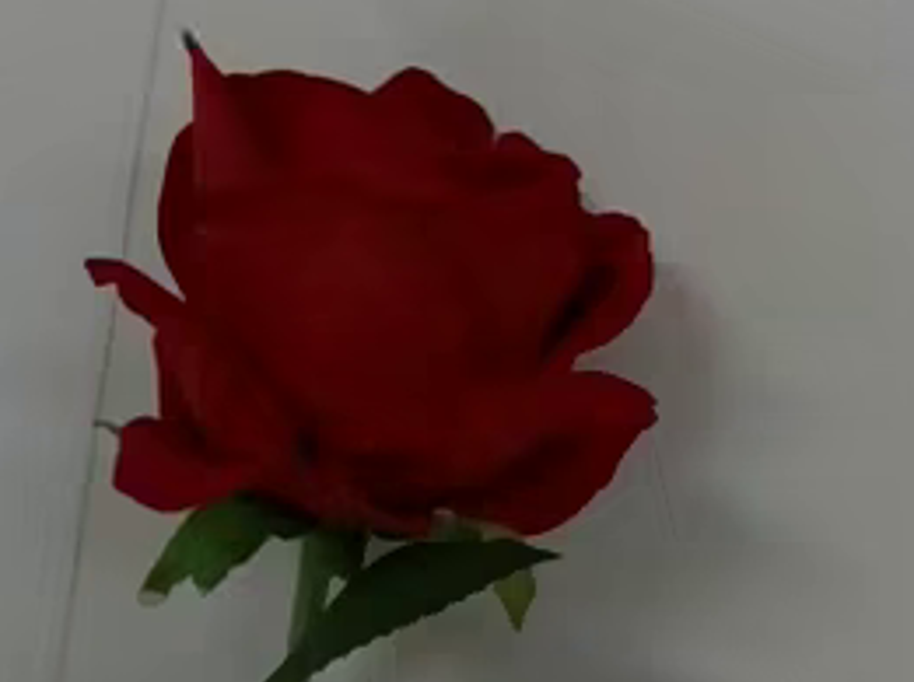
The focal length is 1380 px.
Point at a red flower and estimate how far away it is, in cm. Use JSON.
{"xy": [397, 302], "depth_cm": 18.5}
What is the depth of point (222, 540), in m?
0.202
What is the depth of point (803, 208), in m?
0.232
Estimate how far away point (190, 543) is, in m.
0.201
